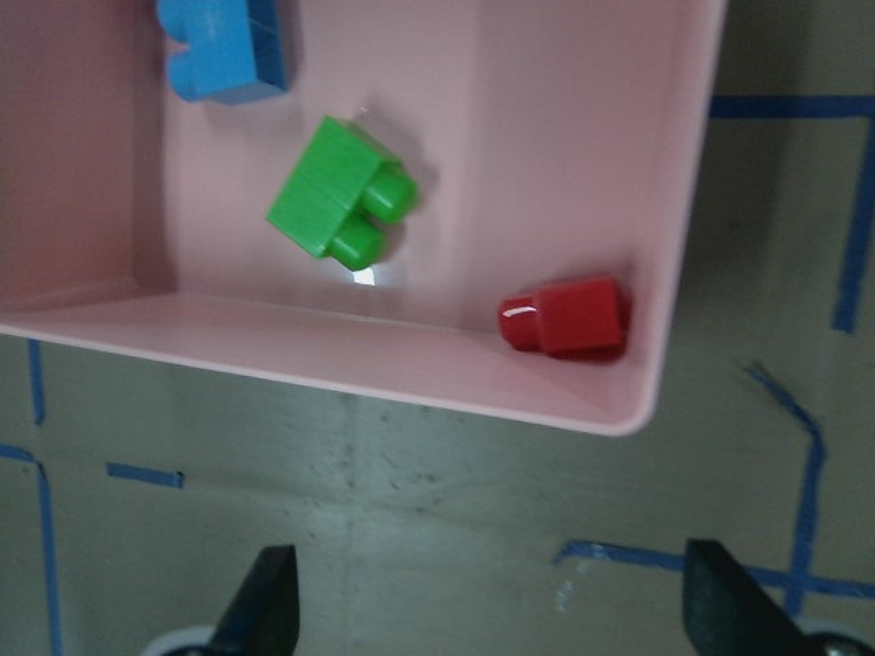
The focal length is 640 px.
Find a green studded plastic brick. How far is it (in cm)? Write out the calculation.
Position in the image: (347, 181)
Opposite edges: (308, 251), (379, 145)
Span in pixels = sqrt((379 - 308)^2 + (251 - 145)^2) = 128 px
Physical span: about 6.7 cm
Depth = focal length * physical span / span in pixels = 640 * 6.7 / 128 = 33.5 cm
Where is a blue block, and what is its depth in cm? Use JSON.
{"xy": [229, 64], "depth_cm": 32.9}
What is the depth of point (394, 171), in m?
0.337
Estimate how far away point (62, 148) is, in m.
0.358
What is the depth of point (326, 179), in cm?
33.1
